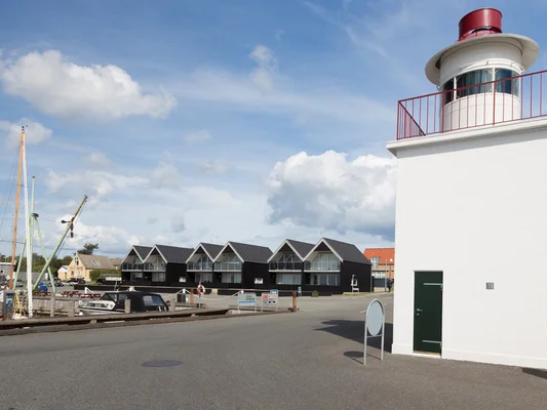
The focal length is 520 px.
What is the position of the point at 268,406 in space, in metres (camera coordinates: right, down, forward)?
(-0.07, 2.95, 7.56)

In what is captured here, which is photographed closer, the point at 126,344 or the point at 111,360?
the point at 111,360

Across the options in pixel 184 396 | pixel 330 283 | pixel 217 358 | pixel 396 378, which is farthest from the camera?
pixel 330 283

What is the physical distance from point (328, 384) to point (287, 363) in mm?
2426

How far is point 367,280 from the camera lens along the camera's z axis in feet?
231

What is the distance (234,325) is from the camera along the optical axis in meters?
21.5

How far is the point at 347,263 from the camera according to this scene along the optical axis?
214ft

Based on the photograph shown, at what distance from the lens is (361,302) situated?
4362cm

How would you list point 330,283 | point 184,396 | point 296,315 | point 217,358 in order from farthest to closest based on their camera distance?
point 330,283, point 296,315, point 217,358, point 184,396

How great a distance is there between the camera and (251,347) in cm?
1406

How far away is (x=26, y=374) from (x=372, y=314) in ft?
23.0

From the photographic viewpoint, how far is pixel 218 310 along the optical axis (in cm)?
2720

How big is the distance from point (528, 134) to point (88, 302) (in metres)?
23.3

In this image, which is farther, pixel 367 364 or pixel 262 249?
pixel 262 249

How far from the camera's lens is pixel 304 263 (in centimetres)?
6756

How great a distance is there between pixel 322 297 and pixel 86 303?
1136 inches

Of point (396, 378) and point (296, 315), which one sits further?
point (296, 315)

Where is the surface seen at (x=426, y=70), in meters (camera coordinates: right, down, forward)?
(4.65, -4.10, 15.67)

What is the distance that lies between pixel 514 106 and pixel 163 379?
35.2 feet

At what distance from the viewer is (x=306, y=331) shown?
61.9 feet

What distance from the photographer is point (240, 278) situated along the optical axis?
240 ft

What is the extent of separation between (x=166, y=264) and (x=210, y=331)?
62.0 meters

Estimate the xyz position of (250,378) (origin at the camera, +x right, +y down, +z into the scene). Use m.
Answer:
(-0.42, 3.24, 9.65)
